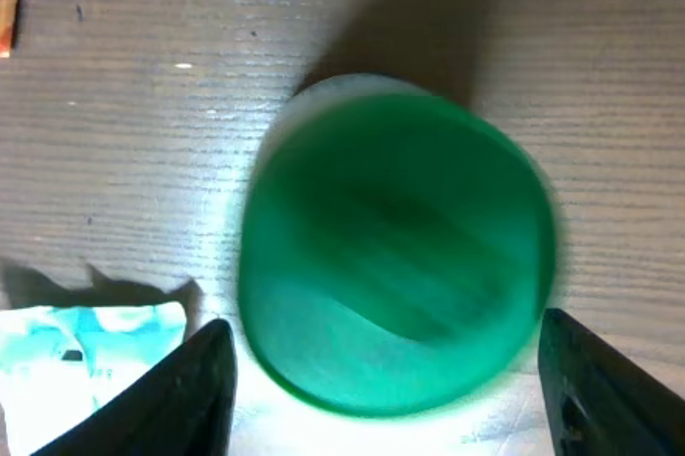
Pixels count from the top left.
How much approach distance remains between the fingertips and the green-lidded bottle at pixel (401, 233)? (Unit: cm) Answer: 0.8 cm
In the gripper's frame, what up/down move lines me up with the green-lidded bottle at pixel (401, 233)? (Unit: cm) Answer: Up: 2.3 cm
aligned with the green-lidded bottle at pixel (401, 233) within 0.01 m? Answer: No
